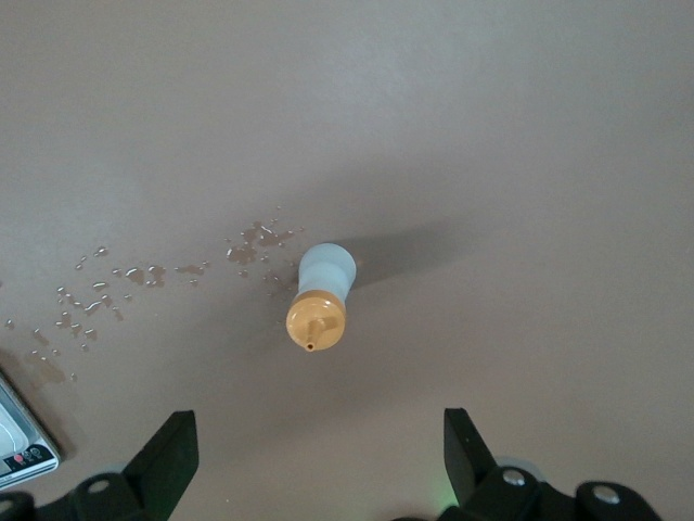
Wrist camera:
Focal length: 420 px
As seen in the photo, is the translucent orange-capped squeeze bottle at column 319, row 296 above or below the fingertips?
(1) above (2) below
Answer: (1) above
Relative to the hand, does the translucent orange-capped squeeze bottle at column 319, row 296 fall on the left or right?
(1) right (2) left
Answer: (2) left
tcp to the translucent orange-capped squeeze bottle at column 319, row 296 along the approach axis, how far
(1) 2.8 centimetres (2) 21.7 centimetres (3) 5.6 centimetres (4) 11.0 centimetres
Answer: (2) 21.7 centimetres
